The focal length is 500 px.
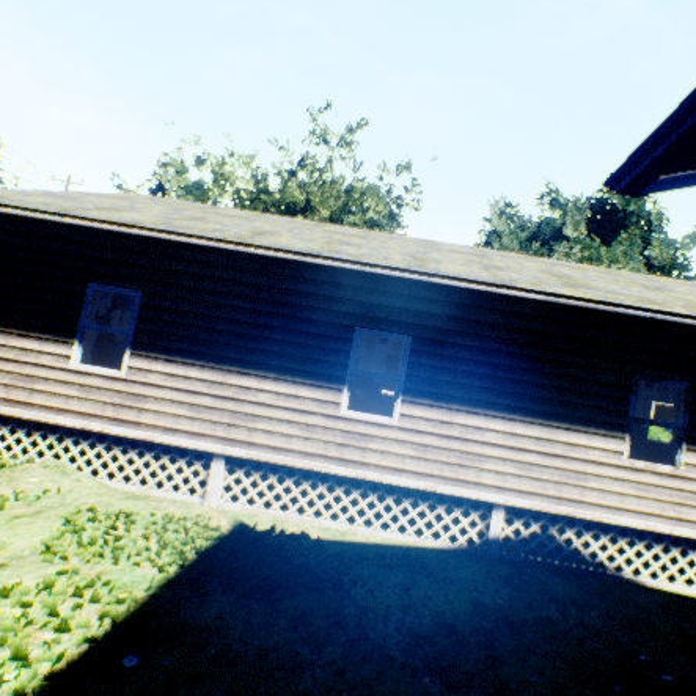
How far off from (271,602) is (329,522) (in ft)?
15.7

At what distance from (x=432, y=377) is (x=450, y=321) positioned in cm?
106

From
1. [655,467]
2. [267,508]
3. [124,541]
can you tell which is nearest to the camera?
[124,541]

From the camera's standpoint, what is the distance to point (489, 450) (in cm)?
867

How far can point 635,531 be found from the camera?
27.4ft

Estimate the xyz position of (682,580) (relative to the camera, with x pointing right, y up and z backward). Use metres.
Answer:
(6.15, -4.26, -8.73)

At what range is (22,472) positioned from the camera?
713cm

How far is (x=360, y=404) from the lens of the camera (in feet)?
62.4

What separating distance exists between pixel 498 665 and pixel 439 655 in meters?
0.46

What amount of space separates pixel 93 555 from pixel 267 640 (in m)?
1.94

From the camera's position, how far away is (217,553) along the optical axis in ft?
16.8

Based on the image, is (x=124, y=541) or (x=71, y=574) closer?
(x=71, y=574)

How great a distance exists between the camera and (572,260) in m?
72.4

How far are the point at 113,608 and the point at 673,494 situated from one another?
851 centimetres

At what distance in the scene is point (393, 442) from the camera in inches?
351

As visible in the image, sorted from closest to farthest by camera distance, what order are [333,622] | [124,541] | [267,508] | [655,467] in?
[333,622] → [124,541] → [655,467] → [267,508]

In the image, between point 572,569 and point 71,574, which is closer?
point 71,574

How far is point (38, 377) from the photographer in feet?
32.3

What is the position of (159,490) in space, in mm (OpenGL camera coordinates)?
(-3299, -2537, -9483)

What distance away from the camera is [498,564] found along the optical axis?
828 centimetres

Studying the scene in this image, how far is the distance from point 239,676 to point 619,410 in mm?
7505

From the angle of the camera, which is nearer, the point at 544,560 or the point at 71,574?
the point at 71,574

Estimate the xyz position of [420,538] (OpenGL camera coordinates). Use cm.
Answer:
(131, -332, -884)
